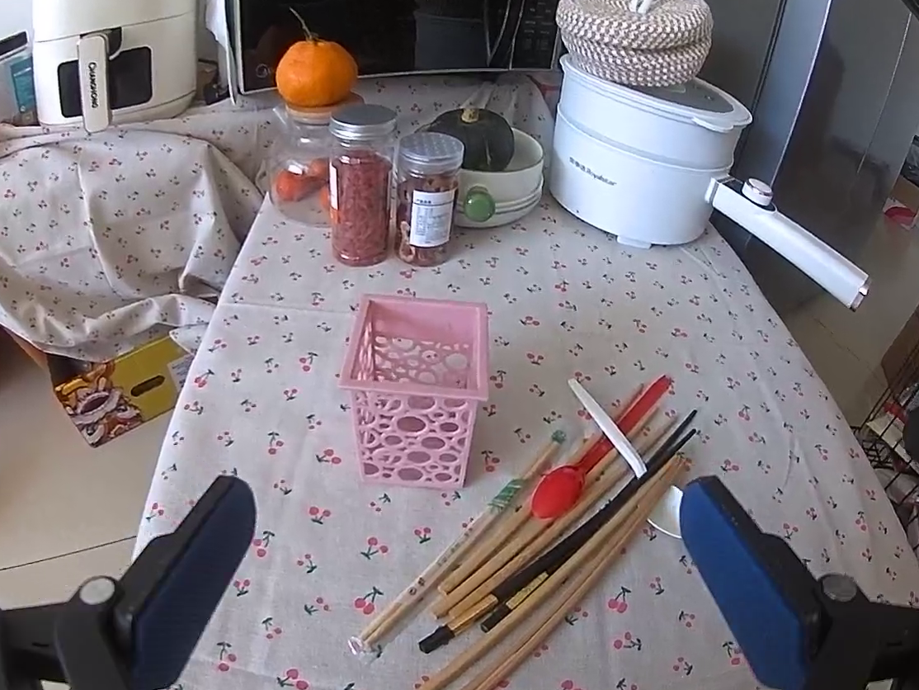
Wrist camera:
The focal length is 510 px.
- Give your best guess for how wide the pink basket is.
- 2.9 in
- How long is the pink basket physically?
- 4.7 in
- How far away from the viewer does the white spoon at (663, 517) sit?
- 12.4 in
